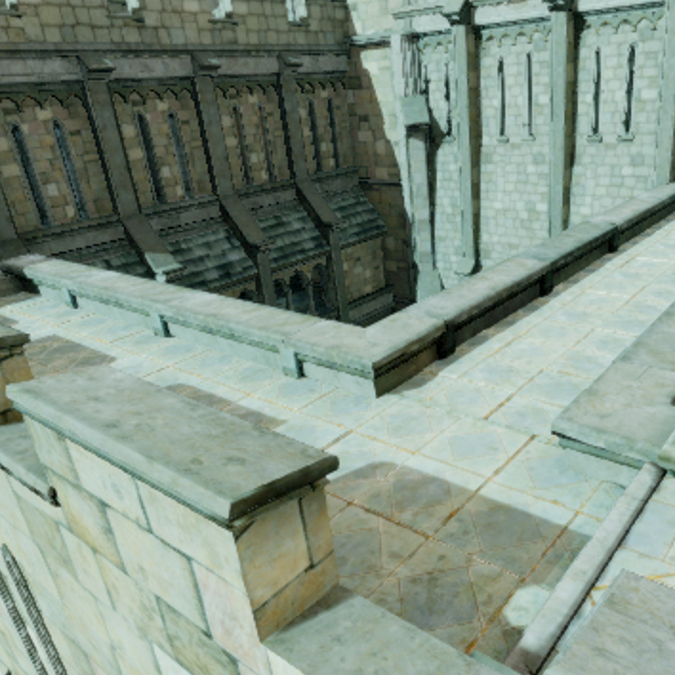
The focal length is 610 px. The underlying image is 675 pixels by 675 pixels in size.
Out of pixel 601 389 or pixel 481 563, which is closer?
pixel 481 563

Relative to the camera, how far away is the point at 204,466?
3145 millimetres

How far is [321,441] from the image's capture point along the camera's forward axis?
6.87 metres

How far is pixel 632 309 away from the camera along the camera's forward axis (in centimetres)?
938

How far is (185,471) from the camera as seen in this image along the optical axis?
3.09 meters

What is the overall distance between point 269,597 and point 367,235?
20978 millimetres

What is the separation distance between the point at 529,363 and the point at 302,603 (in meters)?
5.56

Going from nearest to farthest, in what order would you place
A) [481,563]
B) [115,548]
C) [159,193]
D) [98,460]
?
1. [98,460]
2. [115,548]
3. [481,563]
4. [159,193]

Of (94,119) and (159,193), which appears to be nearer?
(94,119)

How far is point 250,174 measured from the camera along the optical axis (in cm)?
2107

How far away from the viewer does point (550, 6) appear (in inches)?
659

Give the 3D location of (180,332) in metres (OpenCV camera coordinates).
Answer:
(-2.48, -0.05, 10.53)

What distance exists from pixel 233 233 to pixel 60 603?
1551 centimetres

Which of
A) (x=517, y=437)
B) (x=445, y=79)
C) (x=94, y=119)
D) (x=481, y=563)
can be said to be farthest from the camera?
(x=445, y=79)

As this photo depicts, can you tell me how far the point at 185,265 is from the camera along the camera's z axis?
17930mm

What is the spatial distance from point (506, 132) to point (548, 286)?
36.3 feet

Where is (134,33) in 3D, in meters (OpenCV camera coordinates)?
(-5.18, -7.98, 17.55)

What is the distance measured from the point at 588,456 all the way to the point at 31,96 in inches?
631

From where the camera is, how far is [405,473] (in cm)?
604

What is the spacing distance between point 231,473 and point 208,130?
1808 cm

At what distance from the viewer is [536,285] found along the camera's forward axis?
33.8ft

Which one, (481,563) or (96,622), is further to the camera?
(96,622)

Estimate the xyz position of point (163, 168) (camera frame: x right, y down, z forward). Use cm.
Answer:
(-488, -484, 1897)
